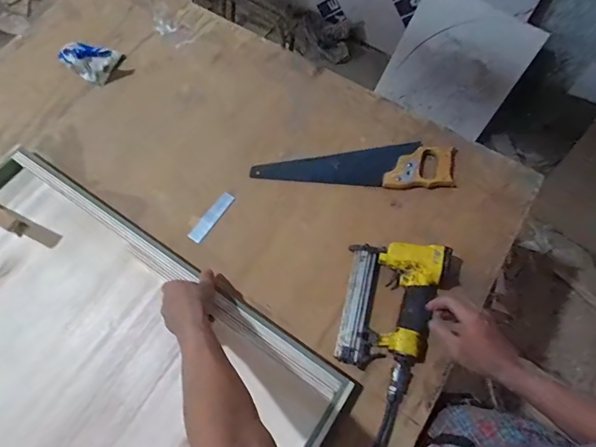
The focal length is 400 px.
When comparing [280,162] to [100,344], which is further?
[280,162]

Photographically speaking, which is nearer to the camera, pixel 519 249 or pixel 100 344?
pixel 100 344

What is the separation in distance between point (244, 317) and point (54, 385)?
34.1cm

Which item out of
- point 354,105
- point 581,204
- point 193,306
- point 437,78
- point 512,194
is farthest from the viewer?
point 437,78

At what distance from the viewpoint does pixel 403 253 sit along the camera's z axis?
690mm

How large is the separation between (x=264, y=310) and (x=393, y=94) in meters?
1.413

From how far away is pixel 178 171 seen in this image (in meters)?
0.831

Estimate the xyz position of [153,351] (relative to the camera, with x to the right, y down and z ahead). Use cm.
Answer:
(-24.5, 21.7, 67.1)

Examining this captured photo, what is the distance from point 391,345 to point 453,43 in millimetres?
1426

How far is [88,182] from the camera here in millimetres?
830

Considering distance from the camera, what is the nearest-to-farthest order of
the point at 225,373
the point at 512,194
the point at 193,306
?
the point at 225,373
the point at 193,306
the point at 512,194

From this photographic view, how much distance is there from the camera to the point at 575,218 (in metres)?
1.524

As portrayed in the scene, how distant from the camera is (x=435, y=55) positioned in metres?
1.673

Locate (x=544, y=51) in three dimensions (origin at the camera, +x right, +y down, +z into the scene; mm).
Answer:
(982, -686, 1577)

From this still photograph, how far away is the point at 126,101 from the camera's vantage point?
0.906 m

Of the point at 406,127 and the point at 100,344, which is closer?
the point at 100,344

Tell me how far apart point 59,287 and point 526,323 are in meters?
1.432

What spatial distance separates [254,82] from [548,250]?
1.371 meters

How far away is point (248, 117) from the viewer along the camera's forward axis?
862 mm

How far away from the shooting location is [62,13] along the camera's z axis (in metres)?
1.006

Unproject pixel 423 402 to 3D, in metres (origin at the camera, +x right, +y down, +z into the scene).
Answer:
(0.207, 0.295, 0.654)

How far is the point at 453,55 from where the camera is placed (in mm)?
1643

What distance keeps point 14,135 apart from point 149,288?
0.497 meters
